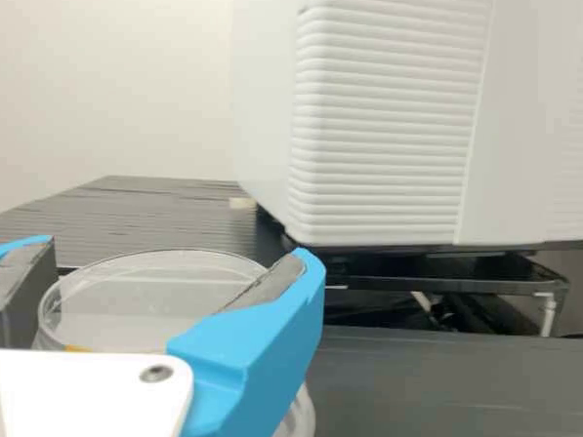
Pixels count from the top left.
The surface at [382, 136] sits 28.8 cm from the camera.
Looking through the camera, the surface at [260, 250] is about 46.3 cm away.
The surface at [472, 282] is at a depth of 36.8 cm.
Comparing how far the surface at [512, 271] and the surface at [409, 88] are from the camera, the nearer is the surface at [409, 88].
